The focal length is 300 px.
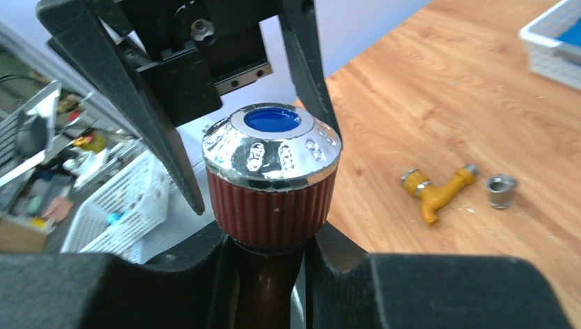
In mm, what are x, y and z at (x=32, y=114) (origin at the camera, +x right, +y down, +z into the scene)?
(-573, -111, 656)

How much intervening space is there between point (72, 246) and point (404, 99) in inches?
39.14

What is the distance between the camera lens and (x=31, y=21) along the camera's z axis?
1.944ft

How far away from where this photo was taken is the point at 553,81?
468mm

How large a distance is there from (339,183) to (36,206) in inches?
190.76

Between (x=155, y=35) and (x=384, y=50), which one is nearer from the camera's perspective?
(x=155, y=35)

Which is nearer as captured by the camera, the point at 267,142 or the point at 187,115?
the point at 267,142

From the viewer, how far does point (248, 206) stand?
7.8 centimetres

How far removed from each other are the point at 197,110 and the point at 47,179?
521.4cm

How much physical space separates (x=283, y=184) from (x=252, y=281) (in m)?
0.046

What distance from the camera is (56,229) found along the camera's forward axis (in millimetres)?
3878

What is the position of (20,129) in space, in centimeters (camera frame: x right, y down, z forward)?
(-56.9, -7.3, 62.2)

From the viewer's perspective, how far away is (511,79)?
0.511m

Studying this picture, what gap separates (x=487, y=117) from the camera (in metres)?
0.493

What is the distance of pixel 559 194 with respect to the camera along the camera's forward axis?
378 mm

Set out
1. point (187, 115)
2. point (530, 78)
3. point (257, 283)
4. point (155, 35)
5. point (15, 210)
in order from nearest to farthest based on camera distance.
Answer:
1. point (257, 283)
2. point (155, 35)
3. point (187, 115)
4. point (530, 78)
5. point (15, 210)

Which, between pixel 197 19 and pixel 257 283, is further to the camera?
pixel 197 19

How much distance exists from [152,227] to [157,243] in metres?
0.059

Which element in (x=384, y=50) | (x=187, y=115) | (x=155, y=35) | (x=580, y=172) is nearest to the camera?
(x=155, y=35)

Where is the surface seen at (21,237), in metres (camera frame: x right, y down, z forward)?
(-3.219, 0.876, 3.532)

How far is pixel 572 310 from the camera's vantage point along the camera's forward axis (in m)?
0.314

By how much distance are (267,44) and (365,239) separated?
1.769 ft

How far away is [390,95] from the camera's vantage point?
645 mm
